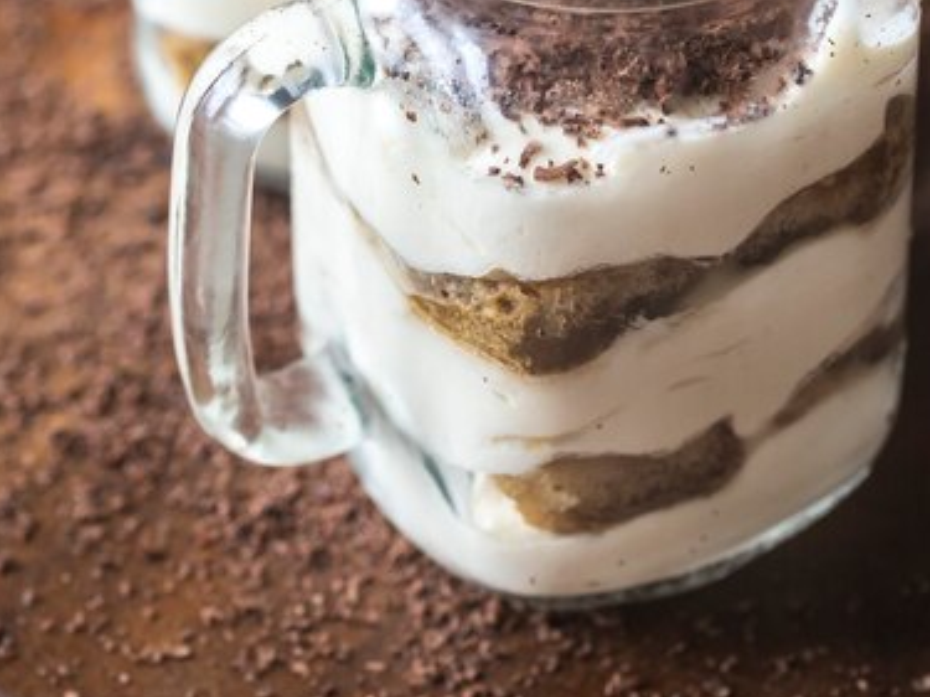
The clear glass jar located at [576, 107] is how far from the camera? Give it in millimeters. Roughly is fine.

529 millimetres

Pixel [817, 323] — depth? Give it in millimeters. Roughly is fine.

561 millimetres

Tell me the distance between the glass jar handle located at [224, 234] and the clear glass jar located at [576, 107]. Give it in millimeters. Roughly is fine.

58 millimetres

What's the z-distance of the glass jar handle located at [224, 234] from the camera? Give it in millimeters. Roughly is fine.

558 millimetres

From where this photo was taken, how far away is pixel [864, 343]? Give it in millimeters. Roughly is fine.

577 millimetres

